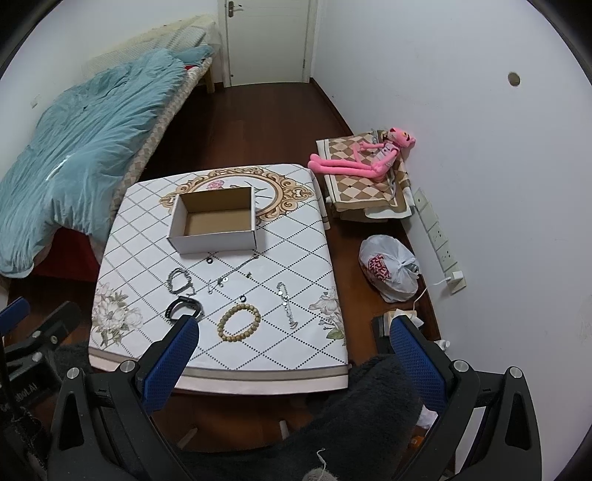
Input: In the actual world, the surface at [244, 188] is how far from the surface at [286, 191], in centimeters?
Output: Approximately 13.0 cm.
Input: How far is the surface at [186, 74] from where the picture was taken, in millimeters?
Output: Looks like 1046 mm.
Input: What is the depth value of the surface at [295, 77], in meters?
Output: It's about 2.021 m away.
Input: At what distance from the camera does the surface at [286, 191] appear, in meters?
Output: About 0.585 m from the camera.
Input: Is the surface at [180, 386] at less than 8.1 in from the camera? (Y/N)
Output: N
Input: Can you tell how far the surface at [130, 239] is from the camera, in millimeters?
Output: Somewhere near 487 mm.
